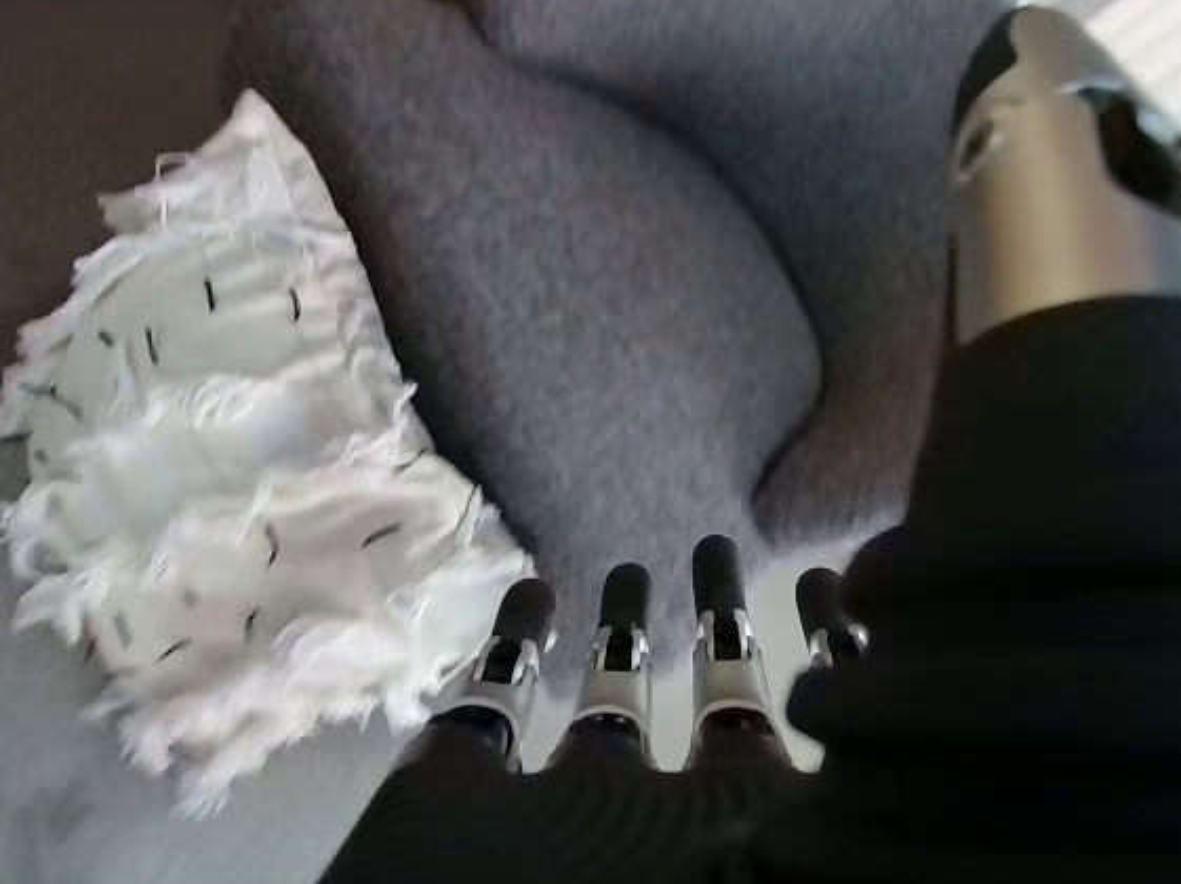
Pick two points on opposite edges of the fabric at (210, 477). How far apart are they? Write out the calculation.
Physical span: about 33.9 cm
Edge pixels: (91, 256), (340, 718)
Apparent span = sqrt((340 - 91)^2 + (718 - 256)^2) = 525 px
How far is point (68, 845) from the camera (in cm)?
46.4
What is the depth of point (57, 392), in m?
0.419
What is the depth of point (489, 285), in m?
0.461
